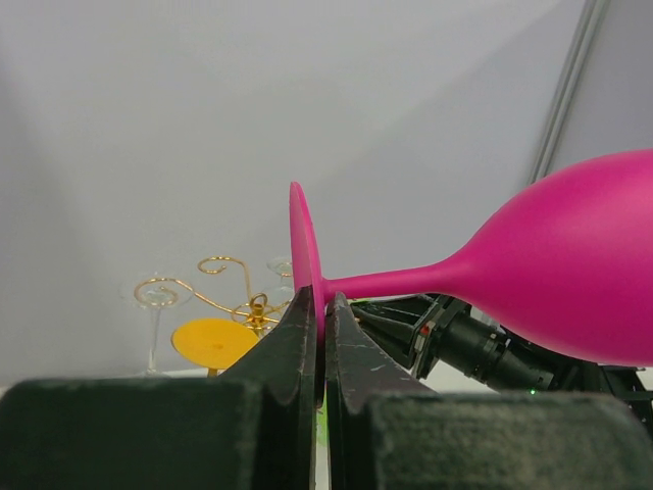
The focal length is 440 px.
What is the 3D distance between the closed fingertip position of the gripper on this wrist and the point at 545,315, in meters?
0.074

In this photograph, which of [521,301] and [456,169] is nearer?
[521,301]

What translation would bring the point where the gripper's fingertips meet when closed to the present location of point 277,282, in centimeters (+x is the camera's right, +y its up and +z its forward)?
(-10.0, -5.6, 75.0)

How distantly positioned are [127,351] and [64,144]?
1.277 feet

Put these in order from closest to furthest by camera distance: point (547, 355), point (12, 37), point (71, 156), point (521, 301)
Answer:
point (521, 301) → point (547, 355) → point (12, 37) → point (71, 156)

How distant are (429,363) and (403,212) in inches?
21.73

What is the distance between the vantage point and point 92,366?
2.635ft

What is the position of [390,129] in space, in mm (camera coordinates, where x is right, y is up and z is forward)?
(125, 229, 873)

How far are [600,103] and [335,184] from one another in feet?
1.988

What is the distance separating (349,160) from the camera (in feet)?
2.834

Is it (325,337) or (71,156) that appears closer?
(325,337)

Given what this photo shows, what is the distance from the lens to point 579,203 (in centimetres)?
13.9

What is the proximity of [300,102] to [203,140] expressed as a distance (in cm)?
18.3

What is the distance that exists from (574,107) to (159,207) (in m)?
0.920

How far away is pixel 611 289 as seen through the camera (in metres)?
0.134

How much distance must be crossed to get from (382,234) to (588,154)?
1.599ft

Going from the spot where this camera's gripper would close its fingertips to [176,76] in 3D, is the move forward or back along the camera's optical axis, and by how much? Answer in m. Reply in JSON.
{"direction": "forward", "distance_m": 0.535}

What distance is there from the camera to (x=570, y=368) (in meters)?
0.406

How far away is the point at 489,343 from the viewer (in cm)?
43.5

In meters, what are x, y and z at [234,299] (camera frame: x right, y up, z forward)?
(-0.184, -0.108, 0.874)

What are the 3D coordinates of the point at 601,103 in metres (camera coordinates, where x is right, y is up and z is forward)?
(0.588, 0.303, 0.944)

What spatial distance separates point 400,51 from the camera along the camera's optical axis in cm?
82.1

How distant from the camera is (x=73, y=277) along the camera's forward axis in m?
0.732

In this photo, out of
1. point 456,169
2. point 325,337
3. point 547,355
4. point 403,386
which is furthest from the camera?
point 456,169

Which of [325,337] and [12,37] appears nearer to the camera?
[325,337]

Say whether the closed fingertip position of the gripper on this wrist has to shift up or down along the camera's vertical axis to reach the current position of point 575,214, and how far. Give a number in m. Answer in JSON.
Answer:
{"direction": "up", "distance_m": 0.029}

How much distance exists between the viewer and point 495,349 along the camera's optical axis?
0.431m
